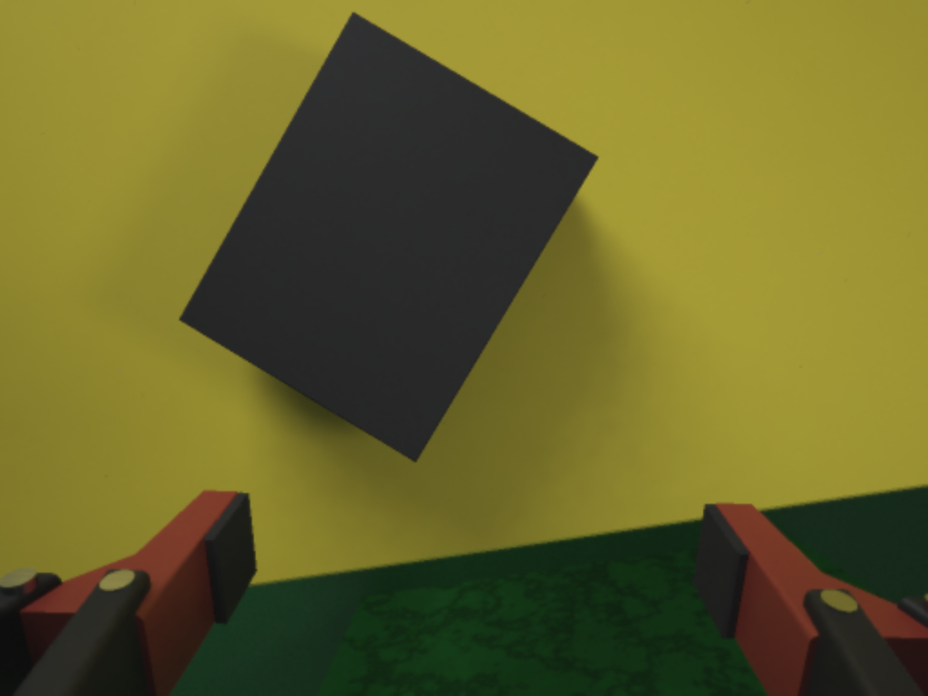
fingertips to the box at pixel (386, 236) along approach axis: 129 mm.
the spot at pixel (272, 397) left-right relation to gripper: Left.
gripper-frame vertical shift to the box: Up: 49 mm.
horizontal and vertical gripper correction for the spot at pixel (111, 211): Left: 186 mm; up: 55 mm.
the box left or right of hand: Left.
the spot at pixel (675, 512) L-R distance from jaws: Right: 99 mm.
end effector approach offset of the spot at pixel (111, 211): 192 mm.
